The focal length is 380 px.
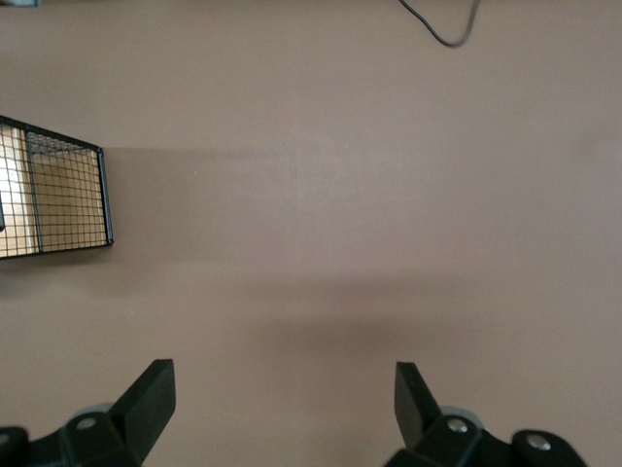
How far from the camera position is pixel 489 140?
21.87 inches

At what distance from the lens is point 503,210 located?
56.0 cm

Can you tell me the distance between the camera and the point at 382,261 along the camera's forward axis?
575 mm

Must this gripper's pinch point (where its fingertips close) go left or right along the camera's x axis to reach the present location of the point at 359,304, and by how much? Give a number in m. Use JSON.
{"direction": "right", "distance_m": 0.081}

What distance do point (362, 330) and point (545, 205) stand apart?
0.333 meters

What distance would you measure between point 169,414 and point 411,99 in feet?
1.755

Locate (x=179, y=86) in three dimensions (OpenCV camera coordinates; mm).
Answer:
(-207, -230, 577)

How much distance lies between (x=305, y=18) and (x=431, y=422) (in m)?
0.589

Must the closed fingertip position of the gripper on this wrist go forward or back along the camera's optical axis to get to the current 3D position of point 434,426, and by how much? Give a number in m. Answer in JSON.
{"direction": "back", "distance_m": 0.057}

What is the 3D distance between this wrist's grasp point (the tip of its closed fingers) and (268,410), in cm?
49.0

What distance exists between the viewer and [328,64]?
56.2cm

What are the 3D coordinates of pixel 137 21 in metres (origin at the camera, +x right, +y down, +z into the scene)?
(-0.271, -0.328, 0.574)

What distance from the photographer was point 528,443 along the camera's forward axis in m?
0.096

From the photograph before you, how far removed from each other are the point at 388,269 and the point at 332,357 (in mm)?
163

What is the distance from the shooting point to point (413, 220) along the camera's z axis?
56.9cm

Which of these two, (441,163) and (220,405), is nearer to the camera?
(441,163)

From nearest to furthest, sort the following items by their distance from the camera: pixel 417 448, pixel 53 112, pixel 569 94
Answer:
pixel 417 448 < pixel 569 94 < pixel 53 112

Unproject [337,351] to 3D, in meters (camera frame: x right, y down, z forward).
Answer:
(0.038, 0.182, 0.586)

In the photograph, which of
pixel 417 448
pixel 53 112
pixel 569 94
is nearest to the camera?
pixel 417 448

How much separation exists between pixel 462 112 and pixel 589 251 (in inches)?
11.10

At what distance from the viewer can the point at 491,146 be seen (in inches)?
21.89

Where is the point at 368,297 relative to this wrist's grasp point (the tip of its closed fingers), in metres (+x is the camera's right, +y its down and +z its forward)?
(0.096, 0.036, 0.415)

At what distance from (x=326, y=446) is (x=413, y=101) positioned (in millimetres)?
552

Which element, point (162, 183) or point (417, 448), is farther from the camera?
point (162, 183)

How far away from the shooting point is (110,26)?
0.577 meters

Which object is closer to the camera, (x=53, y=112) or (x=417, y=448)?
(x=417, y=448)

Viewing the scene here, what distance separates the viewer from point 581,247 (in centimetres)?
55.7
